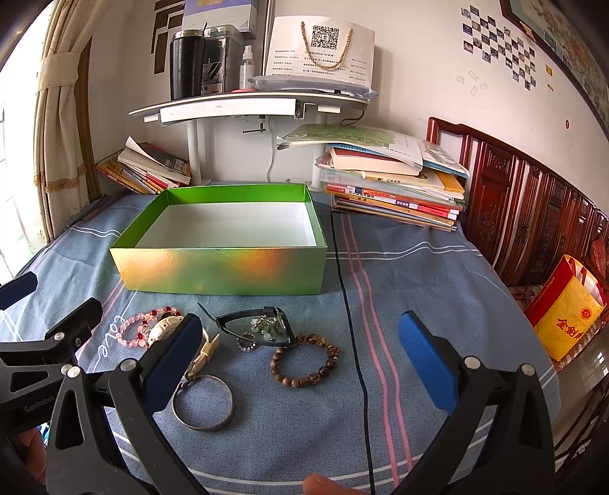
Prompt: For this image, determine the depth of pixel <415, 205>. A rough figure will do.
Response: 18 inches.

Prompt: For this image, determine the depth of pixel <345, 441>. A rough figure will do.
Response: 6 inches.

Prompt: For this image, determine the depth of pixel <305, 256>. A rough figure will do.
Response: 10 inches.

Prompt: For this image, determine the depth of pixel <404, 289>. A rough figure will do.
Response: 12 inches.

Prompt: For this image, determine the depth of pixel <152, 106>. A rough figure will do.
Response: 12 inches.

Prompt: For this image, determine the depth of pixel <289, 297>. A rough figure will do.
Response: 12 inches.

